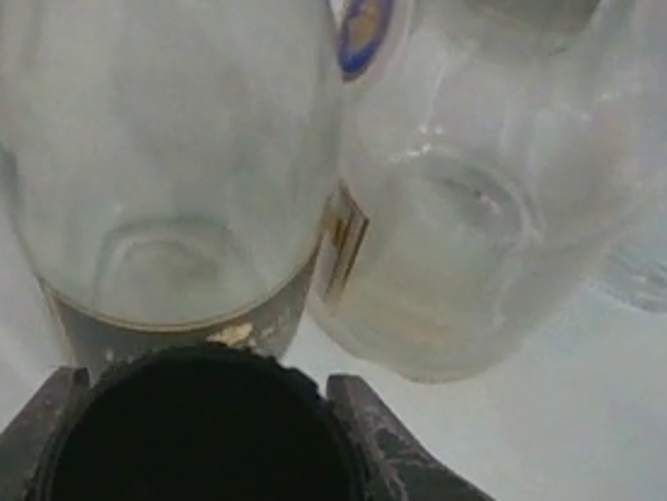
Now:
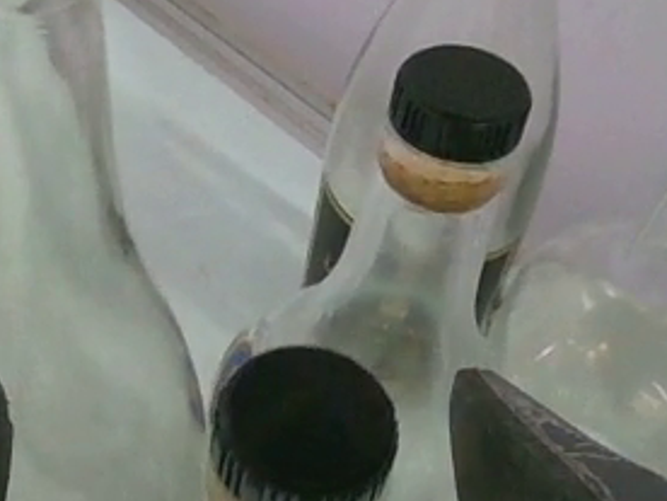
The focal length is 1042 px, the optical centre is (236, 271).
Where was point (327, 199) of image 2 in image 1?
out of view
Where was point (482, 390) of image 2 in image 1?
on the gripper
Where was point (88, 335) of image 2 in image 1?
out of view
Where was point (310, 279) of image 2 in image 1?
out of view
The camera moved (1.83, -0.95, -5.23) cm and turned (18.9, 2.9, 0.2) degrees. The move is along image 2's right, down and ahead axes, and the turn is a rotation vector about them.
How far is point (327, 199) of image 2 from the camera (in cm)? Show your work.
Same point in image 1: out of view, so can't triangulate
Estimated depth ≈ 39.9 cm
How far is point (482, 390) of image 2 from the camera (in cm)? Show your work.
Same point in image 1: it moves with the camera, so can't triangulate
Estimated depth ≈ 13.3 cm
